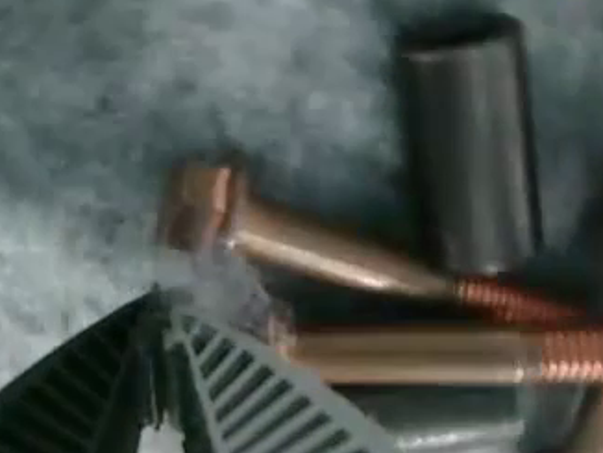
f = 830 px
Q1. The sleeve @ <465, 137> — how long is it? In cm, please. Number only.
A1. 3.9

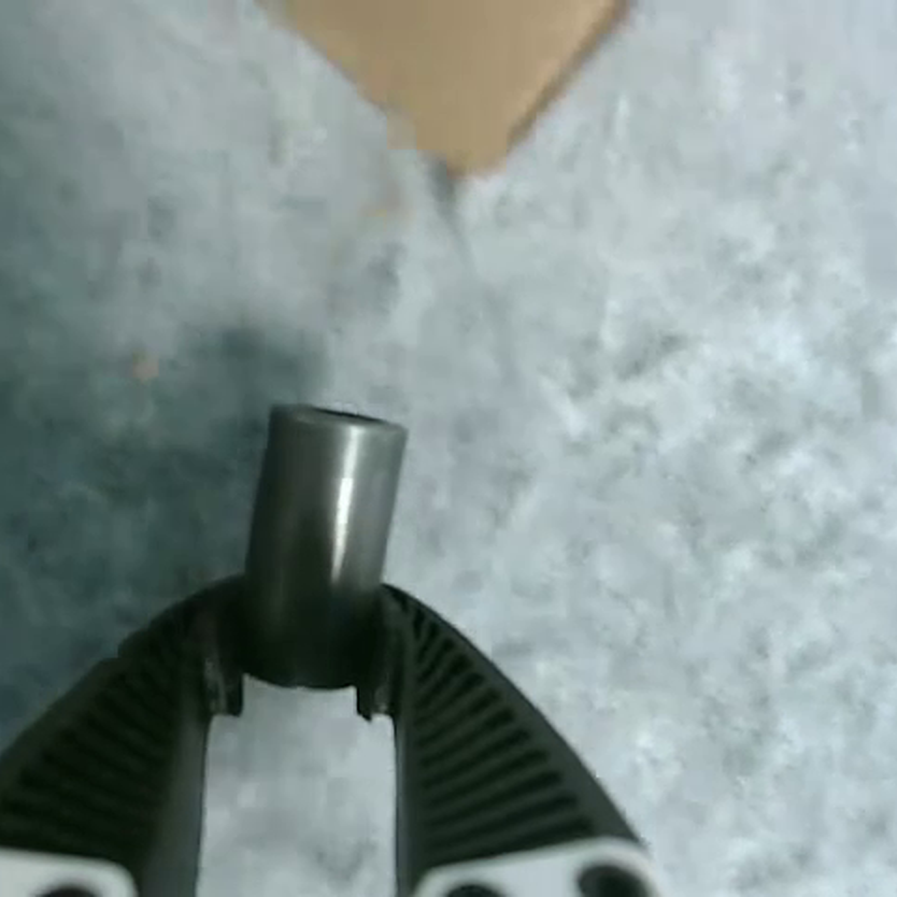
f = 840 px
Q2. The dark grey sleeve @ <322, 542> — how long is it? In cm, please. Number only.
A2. 3.8

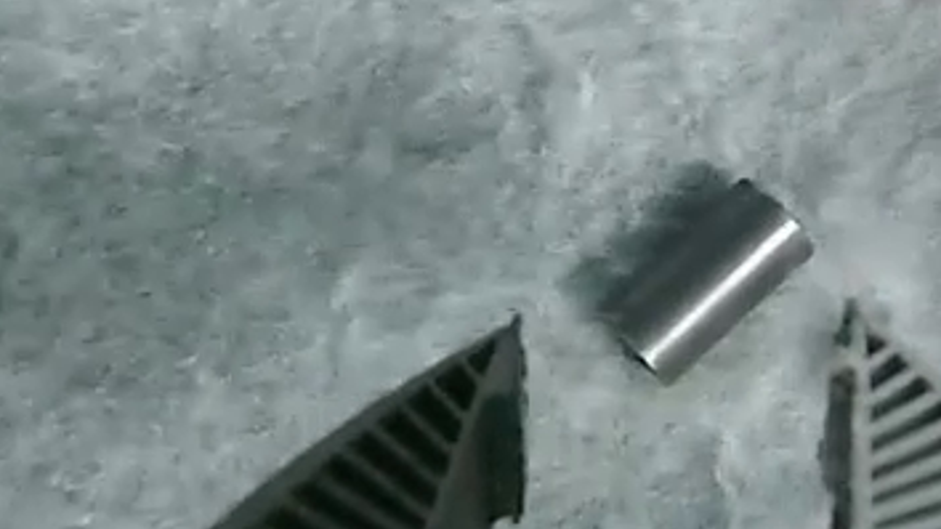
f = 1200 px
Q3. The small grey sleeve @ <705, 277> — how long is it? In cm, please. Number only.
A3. 3.4

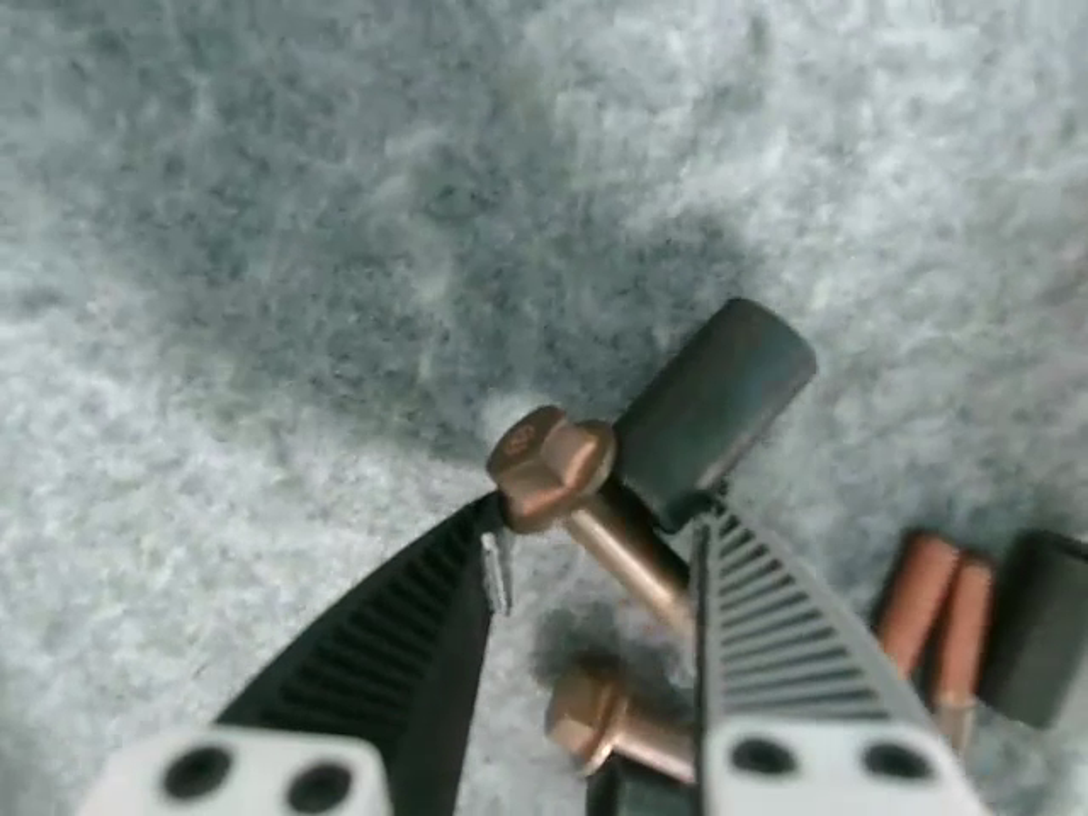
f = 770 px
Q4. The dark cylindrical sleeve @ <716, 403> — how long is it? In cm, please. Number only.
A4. 3.4

